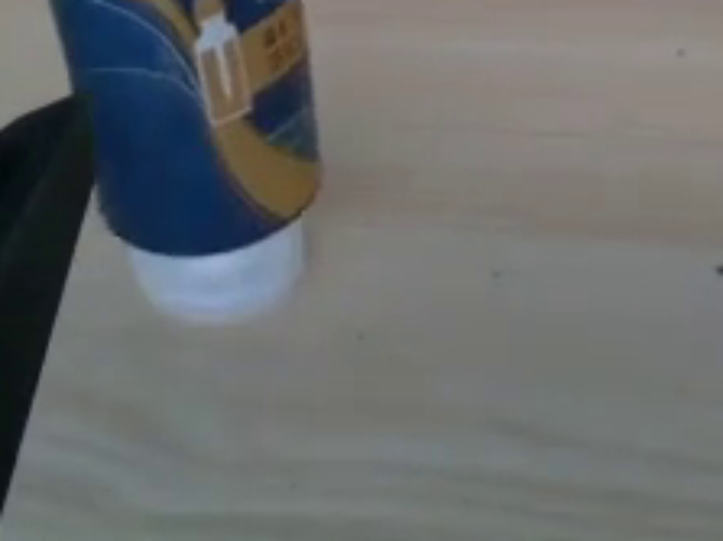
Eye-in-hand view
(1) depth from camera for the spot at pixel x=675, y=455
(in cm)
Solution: 26.2
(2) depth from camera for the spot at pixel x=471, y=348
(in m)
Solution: 0.295
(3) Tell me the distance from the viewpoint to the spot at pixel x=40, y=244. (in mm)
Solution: 104
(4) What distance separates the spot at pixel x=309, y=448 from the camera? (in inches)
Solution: 10.7
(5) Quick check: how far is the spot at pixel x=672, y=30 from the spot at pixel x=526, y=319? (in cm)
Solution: 18.6
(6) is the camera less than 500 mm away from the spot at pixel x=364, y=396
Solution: yes
